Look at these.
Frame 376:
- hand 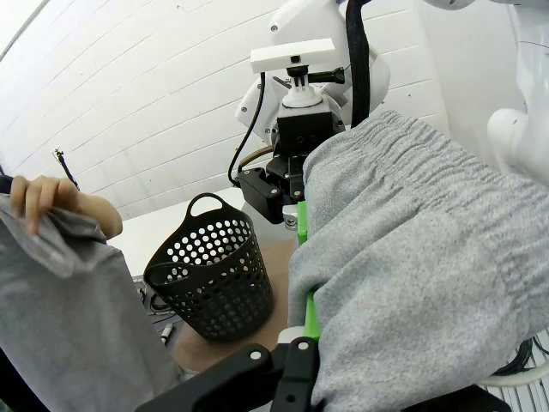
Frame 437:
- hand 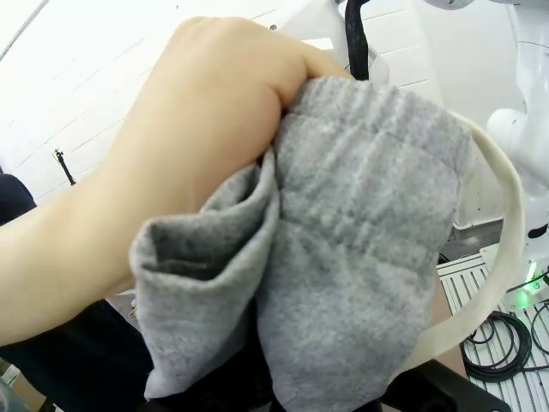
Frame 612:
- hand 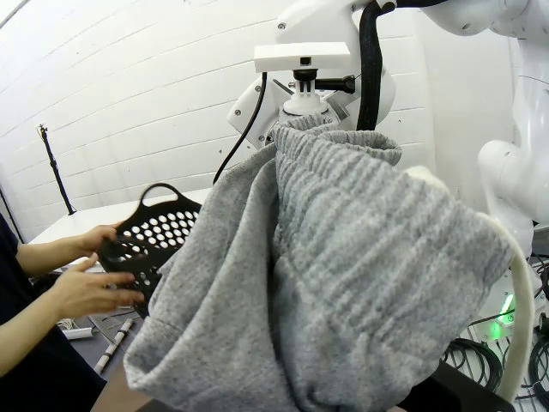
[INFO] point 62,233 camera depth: 4 ft
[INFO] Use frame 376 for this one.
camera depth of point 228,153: 6 ft
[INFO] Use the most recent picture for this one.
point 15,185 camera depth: 7 ft
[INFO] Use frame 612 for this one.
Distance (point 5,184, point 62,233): 6 ft
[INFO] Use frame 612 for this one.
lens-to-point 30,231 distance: 8 ft
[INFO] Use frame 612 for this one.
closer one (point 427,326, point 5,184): Point 427,326
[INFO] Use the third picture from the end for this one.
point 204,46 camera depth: 5 ft
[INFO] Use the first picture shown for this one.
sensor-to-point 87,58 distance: 5 ft
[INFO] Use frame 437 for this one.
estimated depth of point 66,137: 6 ft
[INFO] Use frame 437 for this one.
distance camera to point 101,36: 5 ft
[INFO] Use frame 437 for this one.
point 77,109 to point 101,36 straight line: 2 ft
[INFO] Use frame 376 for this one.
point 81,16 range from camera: 5 ft
